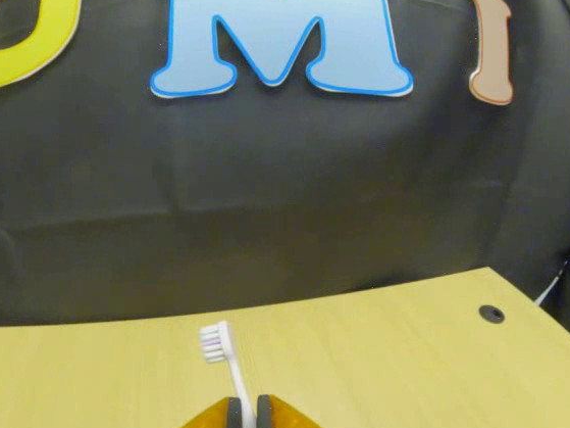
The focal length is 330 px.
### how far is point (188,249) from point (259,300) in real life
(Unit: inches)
approx. 6.3 in

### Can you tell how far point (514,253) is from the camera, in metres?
approx. 0.686 m

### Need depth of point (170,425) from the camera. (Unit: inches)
approx. 10.8 in

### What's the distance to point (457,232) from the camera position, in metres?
approx. 0.614 m

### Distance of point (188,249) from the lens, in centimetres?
approx. 48.9 cm

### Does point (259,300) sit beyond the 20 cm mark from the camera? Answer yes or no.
yes

